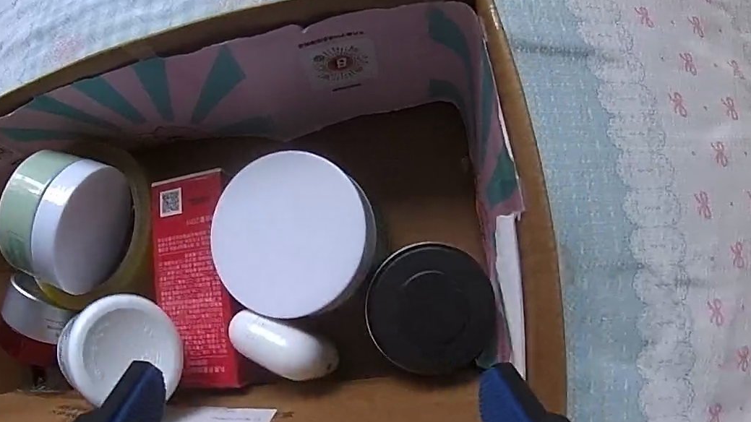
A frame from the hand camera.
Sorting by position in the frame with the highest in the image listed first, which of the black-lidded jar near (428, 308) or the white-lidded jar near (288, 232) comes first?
the white-lidded jar
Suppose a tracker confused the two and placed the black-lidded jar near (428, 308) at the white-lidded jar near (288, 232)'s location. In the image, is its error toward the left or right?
left
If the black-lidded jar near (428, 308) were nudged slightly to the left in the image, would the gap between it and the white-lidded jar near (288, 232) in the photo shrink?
yes
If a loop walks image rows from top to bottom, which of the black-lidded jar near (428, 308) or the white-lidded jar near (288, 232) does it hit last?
the black-lidded jar
